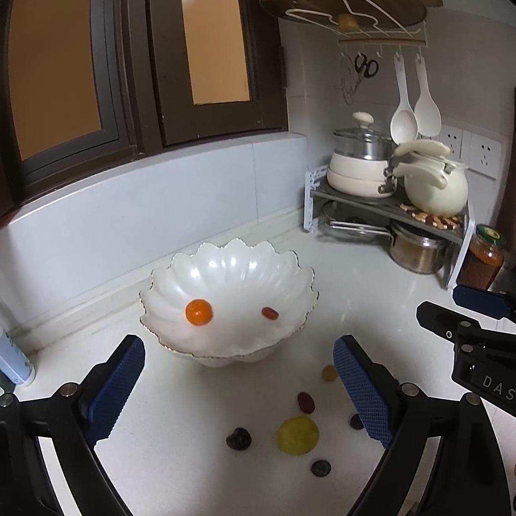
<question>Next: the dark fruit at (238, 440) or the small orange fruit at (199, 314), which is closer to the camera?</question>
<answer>the dark fruit</answer>
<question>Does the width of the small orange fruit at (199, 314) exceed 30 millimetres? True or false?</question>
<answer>true</answer>
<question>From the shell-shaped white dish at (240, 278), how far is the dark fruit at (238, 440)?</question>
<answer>about 312 millimetres</answer>
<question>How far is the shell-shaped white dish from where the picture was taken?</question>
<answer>about 498 millimetres</answer>
